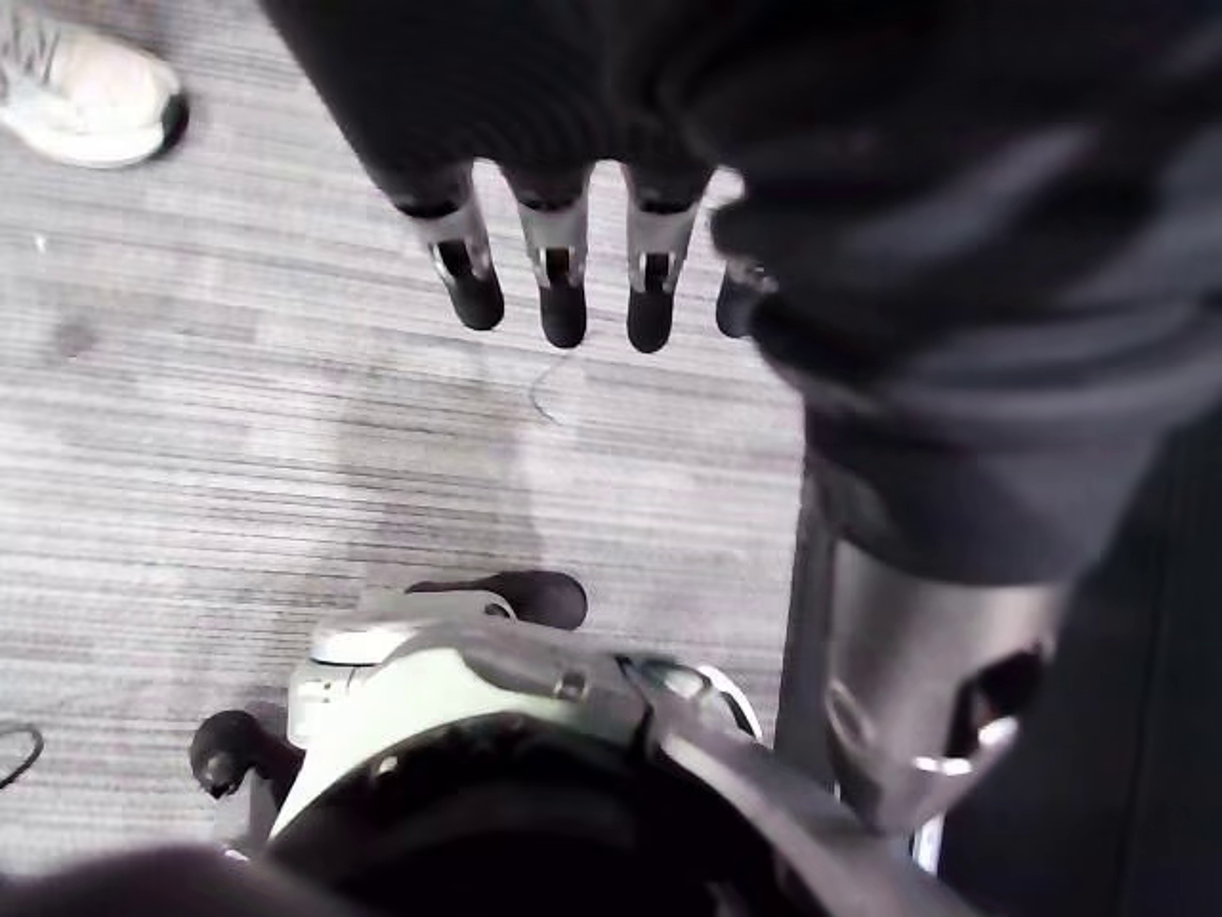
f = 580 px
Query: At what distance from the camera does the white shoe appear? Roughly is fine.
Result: 51 cm
